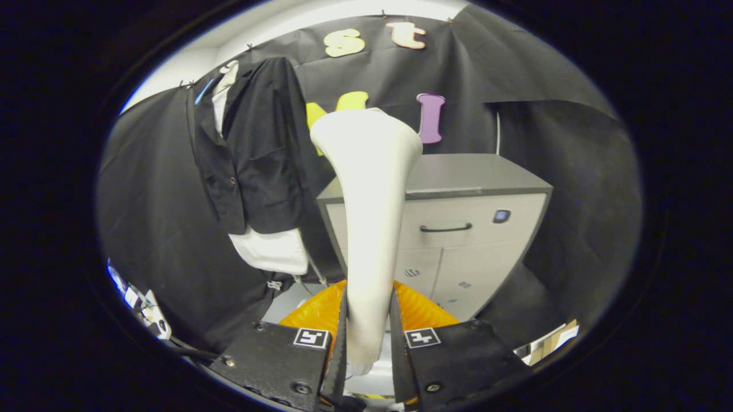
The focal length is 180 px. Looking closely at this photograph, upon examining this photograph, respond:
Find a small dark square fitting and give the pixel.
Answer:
(501, 215)

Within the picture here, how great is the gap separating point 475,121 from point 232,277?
1198 millimetres

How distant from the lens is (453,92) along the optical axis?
1.536 feet

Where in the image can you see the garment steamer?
(370, 217)

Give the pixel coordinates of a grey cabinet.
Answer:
(476, 229)

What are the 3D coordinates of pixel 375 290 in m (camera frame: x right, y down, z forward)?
(0.002, 0.057, 0.101)

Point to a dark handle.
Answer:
(445,228)

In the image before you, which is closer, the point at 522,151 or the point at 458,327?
the point at 458,327

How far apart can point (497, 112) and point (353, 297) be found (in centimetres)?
78.0

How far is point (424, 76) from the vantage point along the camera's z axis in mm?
442

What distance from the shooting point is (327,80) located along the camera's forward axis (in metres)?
0.462

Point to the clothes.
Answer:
(252, 166)

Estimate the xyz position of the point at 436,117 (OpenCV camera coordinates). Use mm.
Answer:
(217, -348, 519)

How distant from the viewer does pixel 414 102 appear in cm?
49.8

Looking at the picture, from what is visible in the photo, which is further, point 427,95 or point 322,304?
point 427,95

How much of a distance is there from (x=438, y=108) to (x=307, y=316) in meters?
0.670

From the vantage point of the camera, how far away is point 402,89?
474mm

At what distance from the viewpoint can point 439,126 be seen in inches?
21.06

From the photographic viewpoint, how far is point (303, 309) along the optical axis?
0.089 metres

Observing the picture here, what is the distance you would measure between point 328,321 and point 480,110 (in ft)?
2.469

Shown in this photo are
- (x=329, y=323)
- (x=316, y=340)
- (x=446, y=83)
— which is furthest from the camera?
(x=446, y=83)

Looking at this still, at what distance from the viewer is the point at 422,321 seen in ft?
0.260
